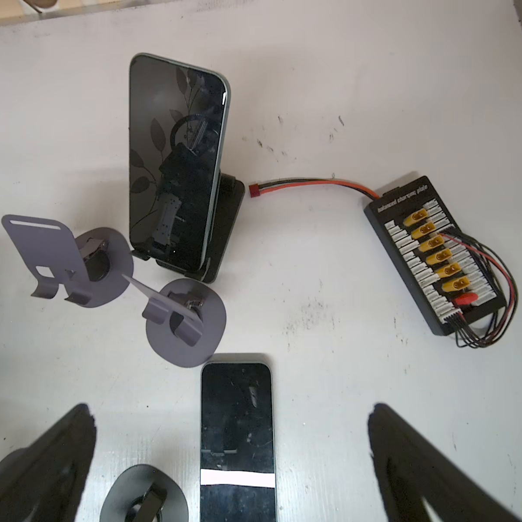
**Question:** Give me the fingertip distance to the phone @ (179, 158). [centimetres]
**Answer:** 17.2 cm from the fingertips.

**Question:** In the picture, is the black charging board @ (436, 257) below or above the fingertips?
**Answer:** In the picture, the black charging board @ (436, 257) is above the fingertips.

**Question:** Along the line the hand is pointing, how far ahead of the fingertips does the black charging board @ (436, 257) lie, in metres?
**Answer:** Close to 0.194 m.

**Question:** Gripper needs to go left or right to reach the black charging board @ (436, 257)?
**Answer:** That's right.

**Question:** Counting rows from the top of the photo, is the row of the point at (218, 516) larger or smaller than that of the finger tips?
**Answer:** The row number is larger for the point at (218, 516).

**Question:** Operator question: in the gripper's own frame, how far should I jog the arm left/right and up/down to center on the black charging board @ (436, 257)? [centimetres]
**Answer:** Move 20.2 cm to the right and 4.3 cm down.

